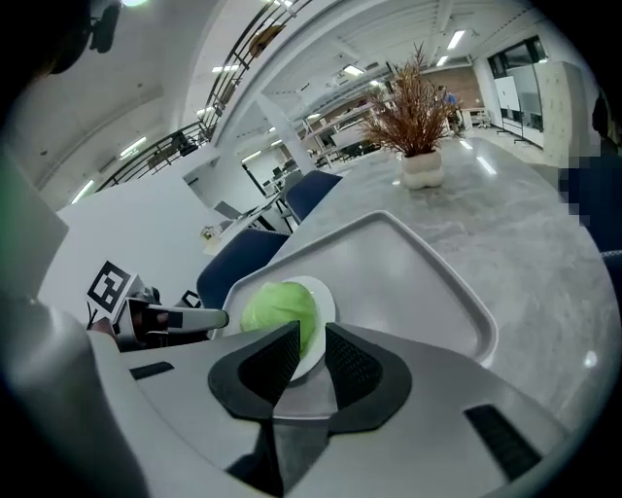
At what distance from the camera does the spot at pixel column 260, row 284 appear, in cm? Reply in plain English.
The spot at pixel column 260, row 284 has a depth from the camera of 30.7 cm.
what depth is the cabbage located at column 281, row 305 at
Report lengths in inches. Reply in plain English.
In camera coordinates, the cabbage located at column 281, row 305 has a depth of 5.8 in.
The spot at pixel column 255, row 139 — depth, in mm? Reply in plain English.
The camera is separated from the spot at pixel column 255, row 139 by 4452 mm.
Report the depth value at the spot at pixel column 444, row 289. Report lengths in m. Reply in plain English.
The spot at pixel column 444, row 289 lies at roughly 0.121 m from the camera.
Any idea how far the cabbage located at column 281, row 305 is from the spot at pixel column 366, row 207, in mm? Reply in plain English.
The distance separating the cabbage located at column 281, row 305 and the spot at pixel column 366, row 207 is roughly 309 mm.
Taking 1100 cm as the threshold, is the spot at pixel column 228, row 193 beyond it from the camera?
No
